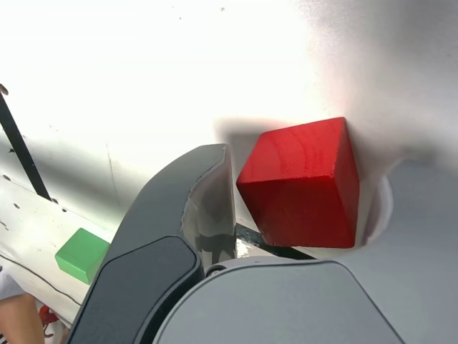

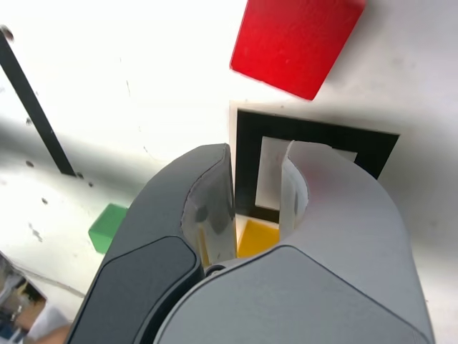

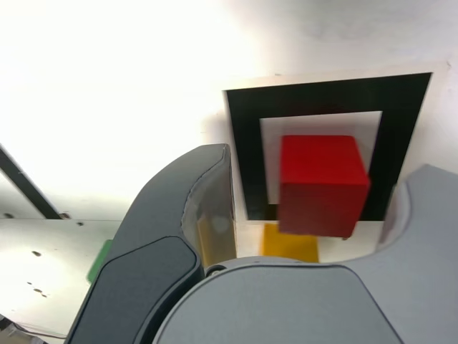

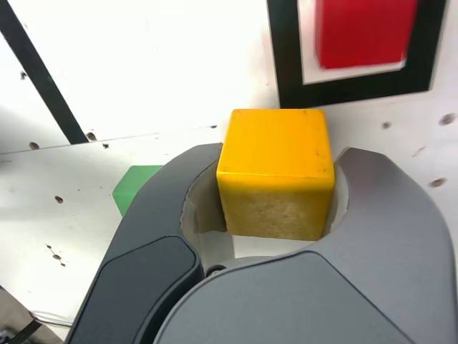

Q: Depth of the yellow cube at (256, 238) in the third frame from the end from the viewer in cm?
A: 24.2
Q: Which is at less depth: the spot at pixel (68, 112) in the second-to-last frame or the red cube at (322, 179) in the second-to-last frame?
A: red cube at (322, 179) in the second-to-last frame
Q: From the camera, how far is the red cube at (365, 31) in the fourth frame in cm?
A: 13.7
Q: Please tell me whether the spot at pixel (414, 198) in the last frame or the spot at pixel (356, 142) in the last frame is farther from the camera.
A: spot at pixel (356, 142) in the last frame
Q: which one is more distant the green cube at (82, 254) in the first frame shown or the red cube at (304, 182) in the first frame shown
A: green cube
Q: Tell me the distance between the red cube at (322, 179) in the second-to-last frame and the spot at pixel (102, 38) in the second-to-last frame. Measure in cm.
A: 12.8
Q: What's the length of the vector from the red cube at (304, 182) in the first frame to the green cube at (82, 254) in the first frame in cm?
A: 28.9
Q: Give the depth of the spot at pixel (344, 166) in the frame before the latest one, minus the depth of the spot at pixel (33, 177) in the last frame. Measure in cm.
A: -15.0
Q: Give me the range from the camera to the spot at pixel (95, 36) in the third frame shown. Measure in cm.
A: 13.7
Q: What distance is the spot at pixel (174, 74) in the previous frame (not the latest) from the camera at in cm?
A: 14.5
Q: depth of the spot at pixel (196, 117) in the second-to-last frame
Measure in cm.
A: 16.1
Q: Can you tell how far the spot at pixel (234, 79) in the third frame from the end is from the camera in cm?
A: 16.8
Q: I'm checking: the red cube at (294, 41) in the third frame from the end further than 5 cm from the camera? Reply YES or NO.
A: YES
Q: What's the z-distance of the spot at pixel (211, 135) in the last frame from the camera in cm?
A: 22.6
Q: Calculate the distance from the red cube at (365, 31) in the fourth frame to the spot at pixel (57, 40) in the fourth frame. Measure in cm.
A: 20.2
